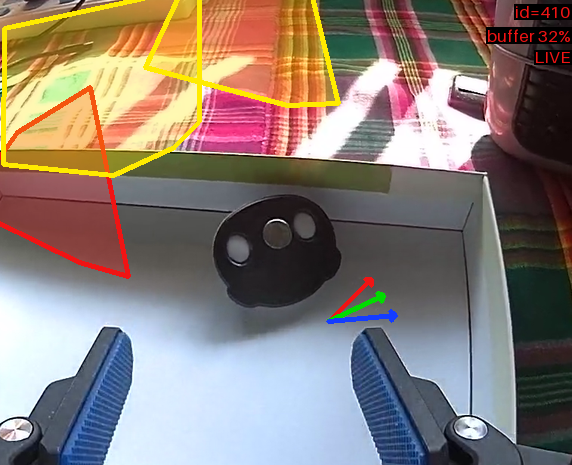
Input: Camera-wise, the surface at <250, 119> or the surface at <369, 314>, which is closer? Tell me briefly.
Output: Should be the surface at <369, 314>.
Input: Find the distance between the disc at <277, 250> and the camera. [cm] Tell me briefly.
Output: Roughly 17.0 centimetres.
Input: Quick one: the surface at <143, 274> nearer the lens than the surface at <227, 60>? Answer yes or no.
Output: Yes
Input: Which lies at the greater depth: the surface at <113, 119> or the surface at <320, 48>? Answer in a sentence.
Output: The surface at <320, 48> is further away.
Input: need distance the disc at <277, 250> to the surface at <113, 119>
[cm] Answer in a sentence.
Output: That's roughly 14.9 centimetres.
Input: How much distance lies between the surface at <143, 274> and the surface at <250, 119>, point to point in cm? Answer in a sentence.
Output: I get 10.8 centimetres.
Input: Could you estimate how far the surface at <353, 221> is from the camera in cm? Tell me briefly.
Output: Estimated at 19.5 centimetres.
